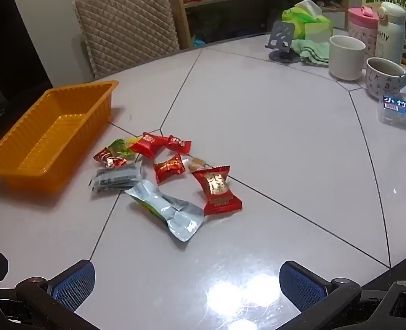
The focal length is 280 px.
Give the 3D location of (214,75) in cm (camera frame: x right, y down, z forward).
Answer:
(2.7, -21.1, 64.9)

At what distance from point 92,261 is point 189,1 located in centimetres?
110.8

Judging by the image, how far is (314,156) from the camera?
16.47 inches

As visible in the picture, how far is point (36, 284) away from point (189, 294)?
245 millimetres

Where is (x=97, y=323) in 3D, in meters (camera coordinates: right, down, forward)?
(-0.123, 0.183, 0.278)

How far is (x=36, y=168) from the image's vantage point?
50.2 cm

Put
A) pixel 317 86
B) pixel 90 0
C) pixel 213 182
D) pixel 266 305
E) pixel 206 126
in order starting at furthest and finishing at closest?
pixel 90 0
pixel 317 86
pixel 206 126
pixel 213 182
pixel 266 305

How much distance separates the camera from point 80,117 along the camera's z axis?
1.993 ft

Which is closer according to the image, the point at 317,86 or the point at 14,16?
the point at 317,86

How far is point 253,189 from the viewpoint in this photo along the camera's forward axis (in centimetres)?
39.2

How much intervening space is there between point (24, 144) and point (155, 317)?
0.47 m

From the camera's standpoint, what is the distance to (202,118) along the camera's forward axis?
52.7 centimetres

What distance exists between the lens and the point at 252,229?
0.35 meters

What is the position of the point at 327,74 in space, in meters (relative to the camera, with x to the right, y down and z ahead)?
(0.291, -0.217, 0.600)

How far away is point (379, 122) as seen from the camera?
0.46 m

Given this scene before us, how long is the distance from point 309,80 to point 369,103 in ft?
0.47

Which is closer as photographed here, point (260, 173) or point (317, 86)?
point (260, 173)

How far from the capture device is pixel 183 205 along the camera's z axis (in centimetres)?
36.2

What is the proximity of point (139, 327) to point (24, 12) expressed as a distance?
1.57m

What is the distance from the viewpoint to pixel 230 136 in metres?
0.48

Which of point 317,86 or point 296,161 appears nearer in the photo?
point 296,161

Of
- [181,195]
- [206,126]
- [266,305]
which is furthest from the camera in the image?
[206,126]

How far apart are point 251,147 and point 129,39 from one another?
1.05 metres
